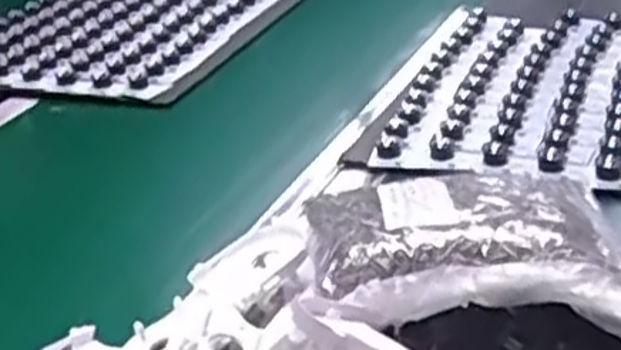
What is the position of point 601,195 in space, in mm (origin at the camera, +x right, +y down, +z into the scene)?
(227, 16, 737)

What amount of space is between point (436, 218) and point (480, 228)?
0.103ft

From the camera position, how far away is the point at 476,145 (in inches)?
32.44

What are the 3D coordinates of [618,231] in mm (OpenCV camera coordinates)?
(224, 41, 685)

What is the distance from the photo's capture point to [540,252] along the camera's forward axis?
62.9cm

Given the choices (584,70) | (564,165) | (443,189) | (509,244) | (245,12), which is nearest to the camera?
(509,244)

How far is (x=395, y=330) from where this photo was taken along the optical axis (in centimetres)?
55.9

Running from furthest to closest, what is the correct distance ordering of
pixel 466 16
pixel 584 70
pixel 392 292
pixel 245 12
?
pixel 245 12 > pixel 466 16 > pixel 584 70 > pixel 392 292

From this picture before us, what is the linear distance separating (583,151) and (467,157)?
9.7 cm

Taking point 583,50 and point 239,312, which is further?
point 583,50

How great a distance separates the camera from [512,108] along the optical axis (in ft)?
2.805

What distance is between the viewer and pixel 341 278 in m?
0.628

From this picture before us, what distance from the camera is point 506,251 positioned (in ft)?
2.062

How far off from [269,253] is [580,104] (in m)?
0.337

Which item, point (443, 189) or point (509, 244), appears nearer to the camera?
point (509, 244)

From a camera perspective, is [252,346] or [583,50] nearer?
[252,346]

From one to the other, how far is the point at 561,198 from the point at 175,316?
29.2 centimetres

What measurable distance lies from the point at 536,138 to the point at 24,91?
55.5 centimetres

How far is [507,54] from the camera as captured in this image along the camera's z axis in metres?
0.969

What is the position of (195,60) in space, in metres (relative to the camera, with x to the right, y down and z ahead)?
(-0.126, -0.127, 1.084)

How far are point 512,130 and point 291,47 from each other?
22.87 inches

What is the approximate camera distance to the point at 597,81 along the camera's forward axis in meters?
0.896

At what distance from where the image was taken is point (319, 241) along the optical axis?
26.40 inches
